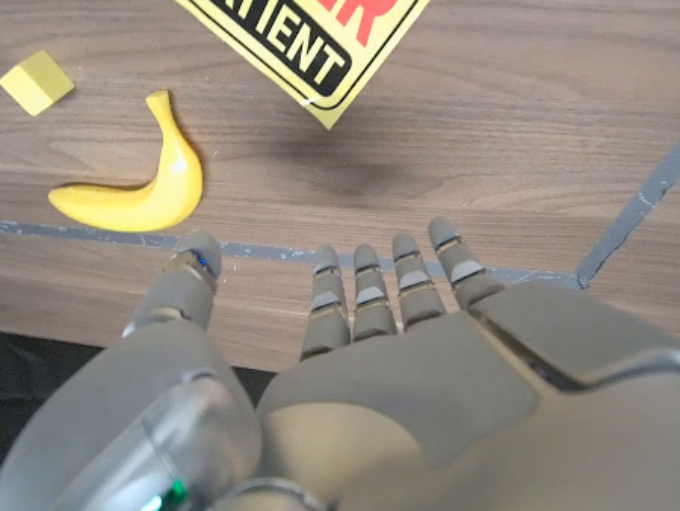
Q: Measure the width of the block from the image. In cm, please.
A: Around 3.5 cm.
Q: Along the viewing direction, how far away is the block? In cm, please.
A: Around 22.4 cm.
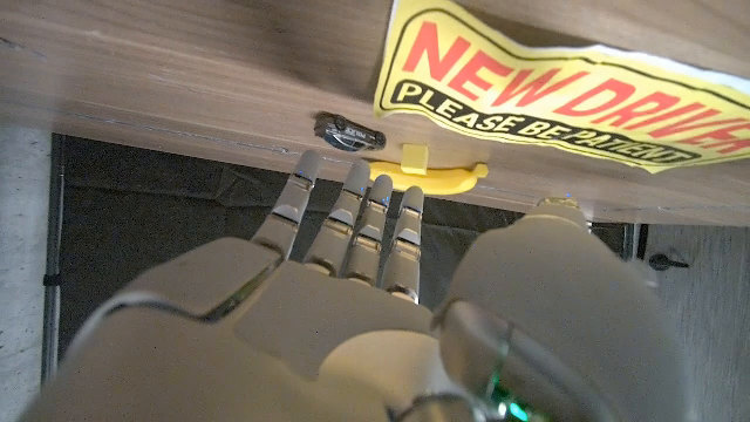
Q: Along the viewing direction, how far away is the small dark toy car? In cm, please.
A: Around 24.3 cm.
